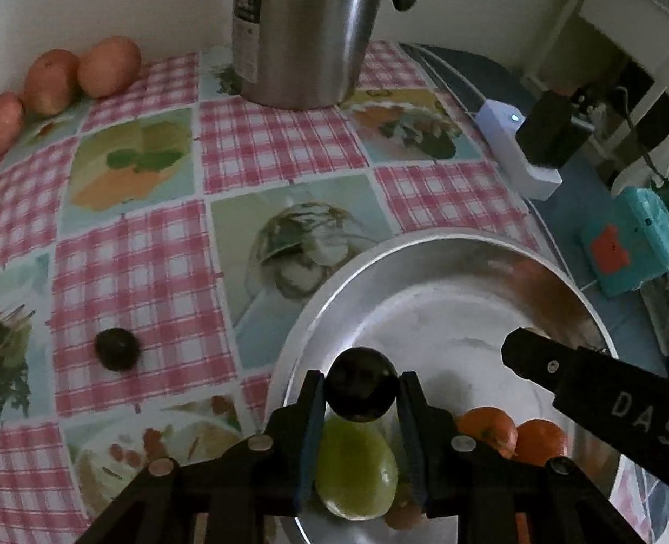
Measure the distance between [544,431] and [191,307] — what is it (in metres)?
0.210

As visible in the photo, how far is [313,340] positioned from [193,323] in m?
0.074

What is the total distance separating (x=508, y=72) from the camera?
419mm

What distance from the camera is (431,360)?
7.20 inches

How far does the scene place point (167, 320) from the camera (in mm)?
171

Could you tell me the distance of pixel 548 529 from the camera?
44 mm

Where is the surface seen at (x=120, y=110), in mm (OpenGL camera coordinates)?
(-210, 159, -246)

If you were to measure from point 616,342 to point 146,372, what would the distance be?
36.0 centimetres

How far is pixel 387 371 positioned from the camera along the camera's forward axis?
0.376 feet

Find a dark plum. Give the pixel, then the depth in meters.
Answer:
[363, 384], 0.111 meters

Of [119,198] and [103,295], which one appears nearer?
[103,295]

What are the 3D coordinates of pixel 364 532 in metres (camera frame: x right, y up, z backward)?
(0.013, -0.132, -0.131)

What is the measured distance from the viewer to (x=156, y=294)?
0.580ft

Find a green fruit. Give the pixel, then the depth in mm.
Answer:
(357, 469), 122 mm

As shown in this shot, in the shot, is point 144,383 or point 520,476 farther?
point 144,383

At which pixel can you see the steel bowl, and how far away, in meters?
[406,258], 0.180 meters

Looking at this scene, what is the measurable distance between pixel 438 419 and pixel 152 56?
1.452ft

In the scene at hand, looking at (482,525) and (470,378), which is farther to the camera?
(470,378)

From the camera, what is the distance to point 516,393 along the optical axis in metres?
0.180

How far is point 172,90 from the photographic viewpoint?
0.267m

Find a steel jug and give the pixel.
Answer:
(309, 4)
